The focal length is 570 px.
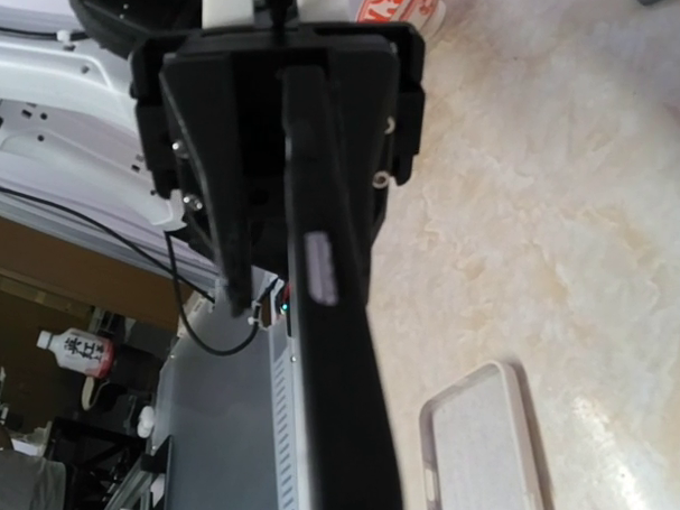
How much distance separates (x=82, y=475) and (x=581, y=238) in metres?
3.21

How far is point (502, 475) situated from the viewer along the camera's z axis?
0.29 m

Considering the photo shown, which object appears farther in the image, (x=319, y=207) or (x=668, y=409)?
(x=668, y=409)

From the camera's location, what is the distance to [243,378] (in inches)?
25.65

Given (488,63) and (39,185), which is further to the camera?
(39,185)

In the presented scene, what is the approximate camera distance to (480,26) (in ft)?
1.56

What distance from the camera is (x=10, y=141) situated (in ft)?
1.39

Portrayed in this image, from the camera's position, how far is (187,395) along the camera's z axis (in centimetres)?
82.5

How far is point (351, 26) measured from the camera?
7.39 inches

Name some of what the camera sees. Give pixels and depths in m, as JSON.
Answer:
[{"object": "phone", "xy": [332, 326], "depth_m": 0.082}]

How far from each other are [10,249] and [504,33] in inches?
62.73

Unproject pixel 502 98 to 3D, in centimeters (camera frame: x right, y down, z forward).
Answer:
(12.2, -11.8, 41.2)

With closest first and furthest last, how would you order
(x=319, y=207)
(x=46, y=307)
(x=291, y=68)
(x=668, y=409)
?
(x=319, y=207) → (x=291, y=68) → (x=668, y=409) → (x=46, y=307)

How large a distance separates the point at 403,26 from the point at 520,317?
0.637 ft

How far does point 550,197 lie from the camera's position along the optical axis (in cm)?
33.3

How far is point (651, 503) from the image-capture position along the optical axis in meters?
0.21

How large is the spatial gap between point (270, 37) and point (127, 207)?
69.5 centimetres

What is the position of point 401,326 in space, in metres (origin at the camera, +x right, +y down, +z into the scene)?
(0.046, 0.053, 0.422)
